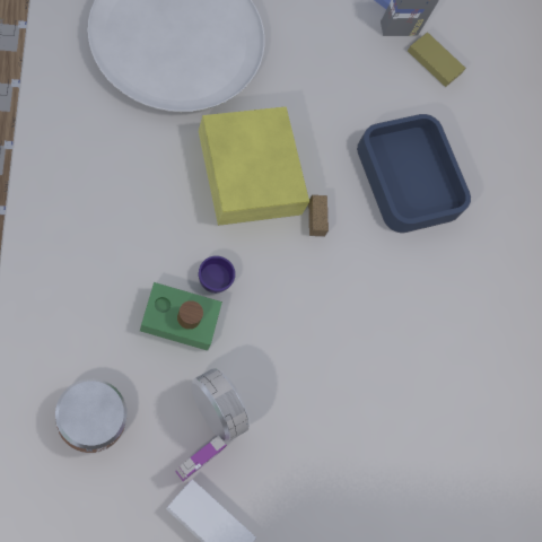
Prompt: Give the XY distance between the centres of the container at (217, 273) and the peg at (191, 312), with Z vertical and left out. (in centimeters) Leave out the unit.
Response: 7.4

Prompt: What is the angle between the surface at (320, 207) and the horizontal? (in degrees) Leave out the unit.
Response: 0

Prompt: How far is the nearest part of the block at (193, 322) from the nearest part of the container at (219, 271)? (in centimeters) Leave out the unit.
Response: 1.4

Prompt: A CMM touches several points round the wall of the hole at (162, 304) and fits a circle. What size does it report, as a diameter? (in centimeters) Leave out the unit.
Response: 2.1

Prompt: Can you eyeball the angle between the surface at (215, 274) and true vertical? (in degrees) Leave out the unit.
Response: 90

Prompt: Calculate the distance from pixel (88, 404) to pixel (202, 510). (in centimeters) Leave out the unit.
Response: 18.3

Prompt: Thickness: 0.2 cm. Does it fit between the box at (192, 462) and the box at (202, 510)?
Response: yep

